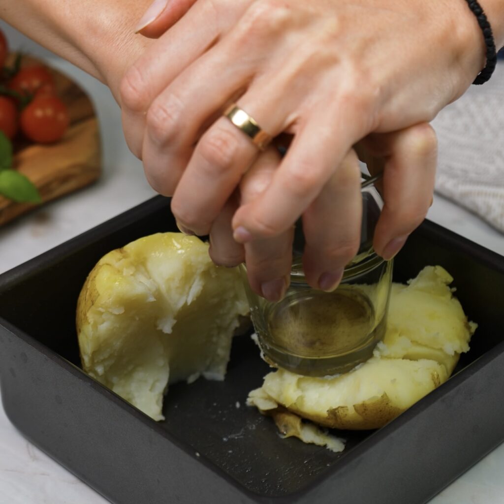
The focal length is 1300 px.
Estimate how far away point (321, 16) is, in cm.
48.7
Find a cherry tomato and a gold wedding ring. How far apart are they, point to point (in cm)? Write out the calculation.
Cherry tomato: at (45, 119), depth ≈ 77.8 cm
Gold wedding ring: at (248, 126), depth ≈ 47.2 cm
Gap across the image ≈ 12.7 cm
Depth gap = 77.8 − 47.2 = 30.6 cm
Total distance = √(gap across the image² + depth gap²) = √(12.7² + 30.6²) = 33.1 cm
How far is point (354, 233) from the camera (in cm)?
49.1
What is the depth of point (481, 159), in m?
0.763
